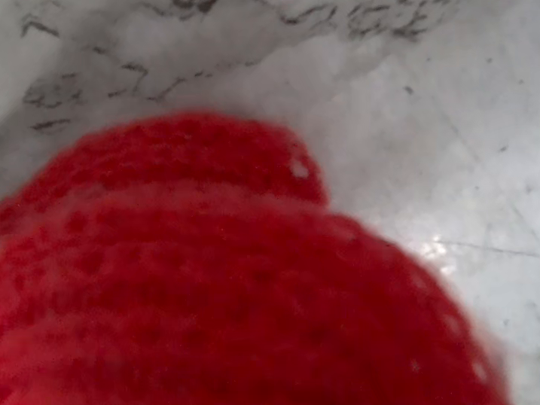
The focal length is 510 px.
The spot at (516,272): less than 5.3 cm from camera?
nope

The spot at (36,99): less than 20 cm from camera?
yep

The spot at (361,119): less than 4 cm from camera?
nope

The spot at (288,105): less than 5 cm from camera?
nope

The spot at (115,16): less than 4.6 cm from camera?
nope

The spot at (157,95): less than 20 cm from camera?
yep

